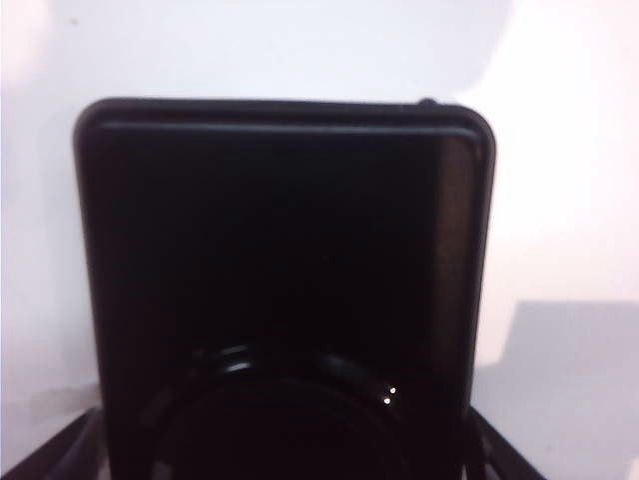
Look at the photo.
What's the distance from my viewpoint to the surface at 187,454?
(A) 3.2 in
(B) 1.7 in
(A) 3.2 in
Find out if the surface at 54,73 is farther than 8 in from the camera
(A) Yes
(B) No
(B) No
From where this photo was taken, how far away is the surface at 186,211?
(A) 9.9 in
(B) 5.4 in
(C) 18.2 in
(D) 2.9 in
(D) 2.9 in
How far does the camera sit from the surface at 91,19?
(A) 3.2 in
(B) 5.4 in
(A) 3.2 in
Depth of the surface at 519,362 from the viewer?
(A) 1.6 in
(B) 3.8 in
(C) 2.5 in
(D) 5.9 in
(B) 3.8 in
